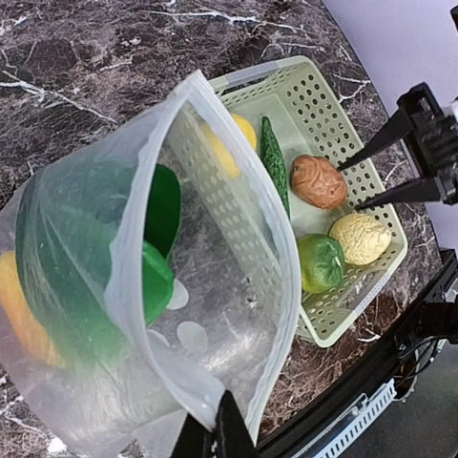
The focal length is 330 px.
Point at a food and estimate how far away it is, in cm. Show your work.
Location: (317, 181)
Opposite edges: (314, 205), (323, 159)
Size in the image = sqrt((323 - 314)^2 + (205 - 159)^2) = 47 px
Physical size ≈ 5.9 cm
Depth = focal length * physical size / size in the image = 330 * 5.9 / 47 = 41.4 cm
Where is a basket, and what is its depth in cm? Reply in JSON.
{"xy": [287, 91], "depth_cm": 41.7}
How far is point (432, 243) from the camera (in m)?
0.557
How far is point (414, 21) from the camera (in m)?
0.466
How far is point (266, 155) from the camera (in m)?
0.389
